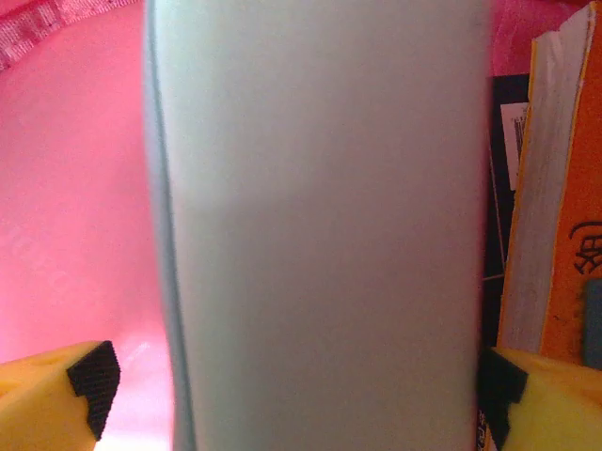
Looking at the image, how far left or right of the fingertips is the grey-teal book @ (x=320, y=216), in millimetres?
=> right by 5
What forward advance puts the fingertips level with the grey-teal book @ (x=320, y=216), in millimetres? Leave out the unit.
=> 6
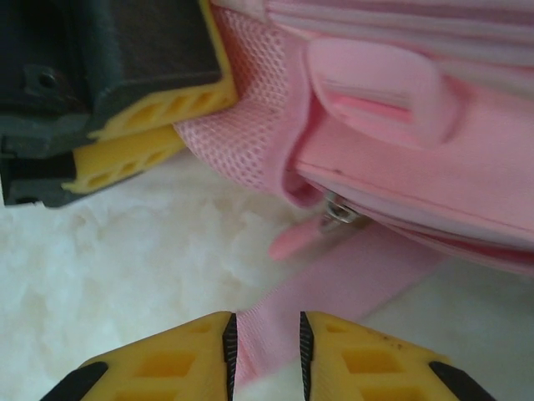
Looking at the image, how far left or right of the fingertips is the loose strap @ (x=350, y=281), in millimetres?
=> right by 31
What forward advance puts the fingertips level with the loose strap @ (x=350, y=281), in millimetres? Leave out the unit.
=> 30
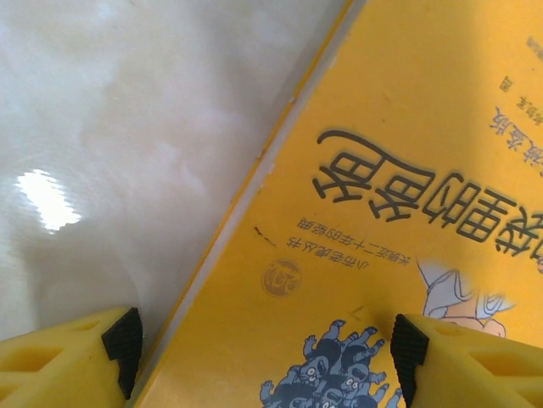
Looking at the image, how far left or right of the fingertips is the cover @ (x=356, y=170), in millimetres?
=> right by 22
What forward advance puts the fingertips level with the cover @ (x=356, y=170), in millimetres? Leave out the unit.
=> 11
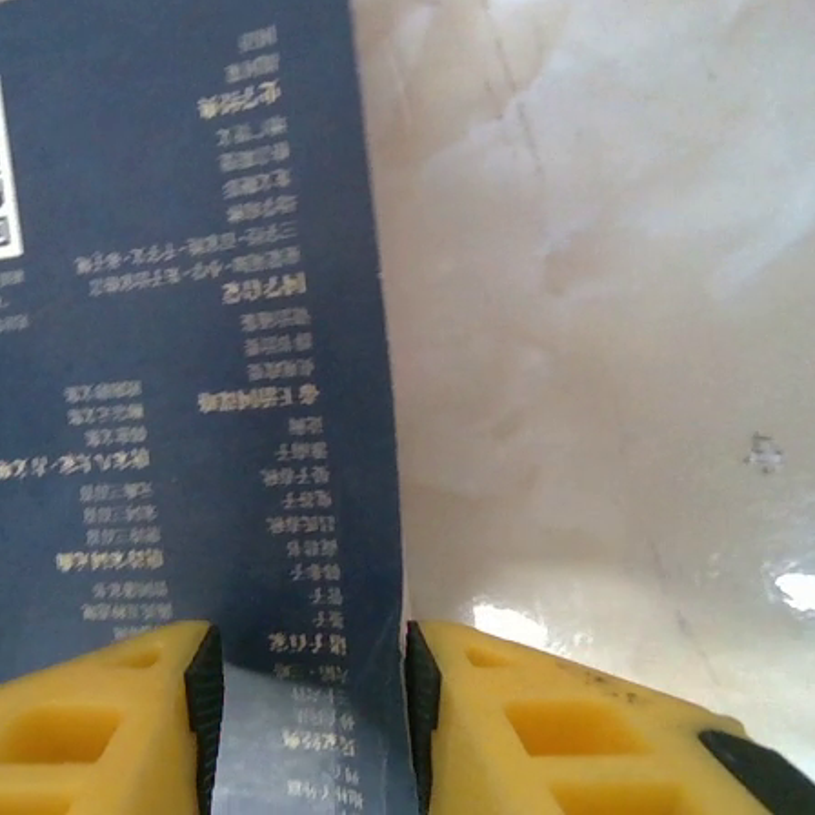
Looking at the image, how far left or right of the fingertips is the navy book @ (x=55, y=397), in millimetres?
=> left by 37
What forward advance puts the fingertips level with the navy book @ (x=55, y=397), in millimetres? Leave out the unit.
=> 23
